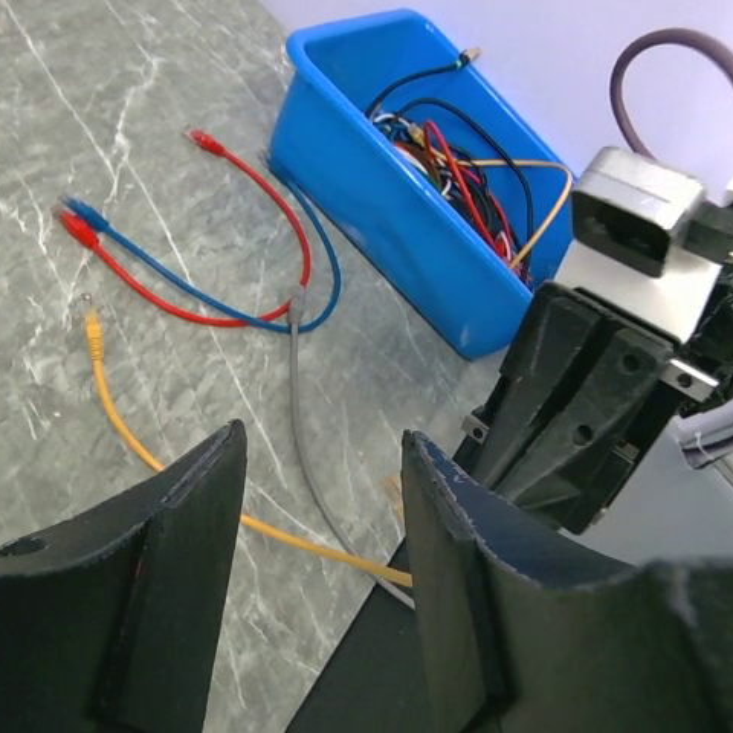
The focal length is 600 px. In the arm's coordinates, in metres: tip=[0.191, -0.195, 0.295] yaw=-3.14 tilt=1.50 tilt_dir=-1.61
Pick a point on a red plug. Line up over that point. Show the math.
Red plug: at (75, 225)
Where the gripper would land: (89, 634)
Offset right in the picture ≈ -0.088 m
Offset up in the picture ≈ 0.288 m
Picture right, in the arm's axes = (cos(yaw), sin(yaw)) = (cos(-3.14), sin(-3.14)) = (-1.000, -0.002)
Picture up, in the arm's axes = (-sin(yaw), cos(yaw)) = (0.002, -1.000)
Move = offset right × picture right + offset up × picture up = -0.088 × (-1.000, -0.002) + 0.288 × (0.002, -1.000) = (0.089, -0.288) m
Goal = tip + move = (0.191, -0.195) + (0.089, -0.288) = (0.280, -0.483) m
Length of the move = √(0.089² + (-0.288)²) = 0.301 m
Lined up before the move (within 0.02 m)? 0.301 ≥ 0.02, so no
